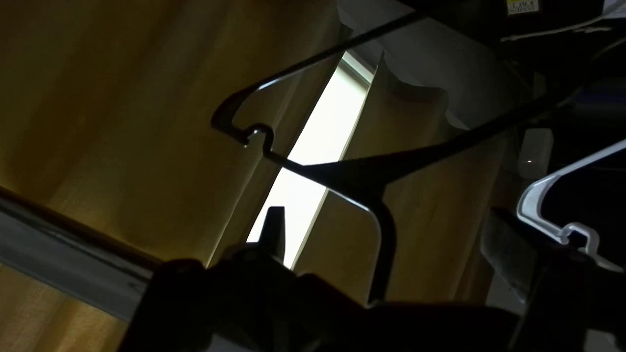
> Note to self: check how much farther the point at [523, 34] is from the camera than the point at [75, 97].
482 millimeters
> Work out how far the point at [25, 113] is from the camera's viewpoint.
783 millimeters
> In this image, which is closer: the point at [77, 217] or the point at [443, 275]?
the point at [77, 217]
